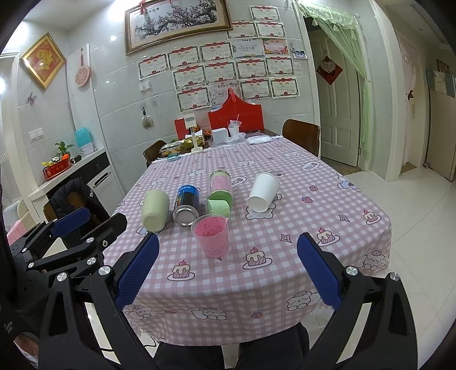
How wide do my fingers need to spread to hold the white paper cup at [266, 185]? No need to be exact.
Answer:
Just about 6 cm.
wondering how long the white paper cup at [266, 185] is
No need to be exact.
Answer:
I'd say 11 cm.
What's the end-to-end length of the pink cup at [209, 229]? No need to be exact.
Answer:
I'd guess 9 cm.
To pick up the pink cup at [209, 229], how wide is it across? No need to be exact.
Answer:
Around 6 cm across.
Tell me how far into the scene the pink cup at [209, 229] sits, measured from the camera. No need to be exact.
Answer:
Roughly 34 cm.
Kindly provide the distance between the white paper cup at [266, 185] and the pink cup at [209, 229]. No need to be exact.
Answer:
roughly 18 cm
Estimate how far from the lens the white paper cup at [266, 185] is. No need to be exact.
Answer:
That's 42 cm.
